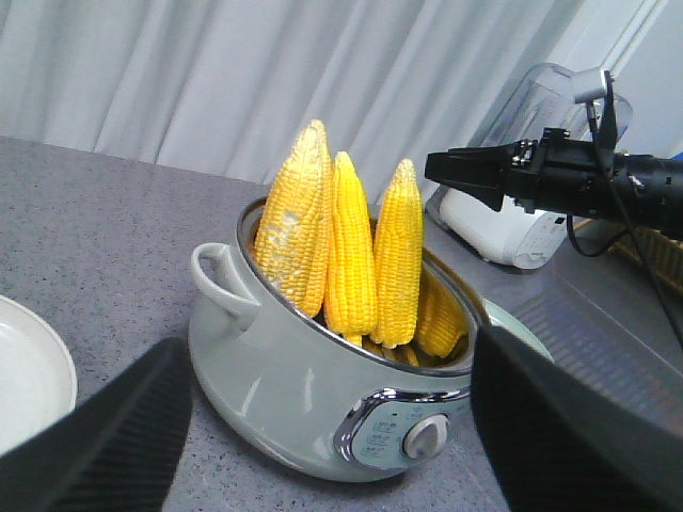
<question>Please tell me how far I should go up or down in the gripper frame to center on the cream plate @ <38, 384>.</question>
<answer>0.157 metres down</answer>
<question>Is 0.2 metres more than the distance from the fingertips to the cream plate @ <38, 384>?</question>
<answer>no</answer>
